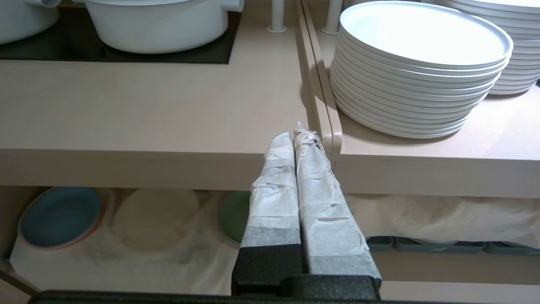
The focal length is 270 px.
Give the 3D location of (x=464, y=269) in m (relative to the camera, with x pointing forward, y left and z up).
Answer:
(0.761, -0.544, -0.331)

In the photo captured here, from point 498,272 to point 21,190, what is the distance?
1367mm

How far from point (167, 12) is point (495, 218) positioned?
0.90 metres

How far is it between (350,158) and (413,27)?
0.800 ft

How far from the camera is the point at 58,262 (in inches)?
27.16

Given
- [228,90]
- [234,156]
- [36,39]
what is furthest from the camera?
[36,39]

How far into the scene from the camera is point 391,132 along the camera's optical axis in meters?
0.38

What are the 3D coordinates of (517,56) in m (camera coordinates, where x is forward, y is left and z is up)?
(0.432, -0.394, 0.154)

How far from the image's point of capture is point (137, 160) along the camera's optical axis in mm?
382

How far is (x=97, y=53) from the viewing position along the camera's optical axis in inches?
22.77

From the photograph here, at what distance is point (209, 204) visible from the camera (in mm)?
791

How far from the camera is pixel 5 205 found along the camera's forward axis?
2.316ft

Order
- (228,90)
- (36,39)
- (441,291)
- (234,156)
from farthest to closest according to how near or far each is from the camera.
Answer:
(441,291) → (36,39) → (228,90) → (234,156)

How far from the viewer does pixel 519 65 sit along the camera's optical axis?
44.2 cm

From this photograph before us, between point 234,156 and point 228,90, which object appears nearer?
point 234,156

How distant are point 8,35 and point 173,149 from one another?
0.56 meters

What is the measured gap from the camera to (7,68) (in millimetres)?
527

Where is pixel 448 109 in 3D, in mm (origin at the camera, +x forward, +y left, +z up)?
(353, -230, 57)

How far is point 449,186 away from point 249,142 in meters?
0.31

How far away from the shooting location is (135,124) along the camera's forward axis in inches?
16.38

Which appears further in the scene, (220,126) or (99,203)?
(99,203)

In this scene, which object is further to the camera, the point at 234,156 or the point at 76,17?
the point at 76,17

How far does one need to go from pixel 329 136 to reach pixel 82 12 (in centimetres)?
79.6
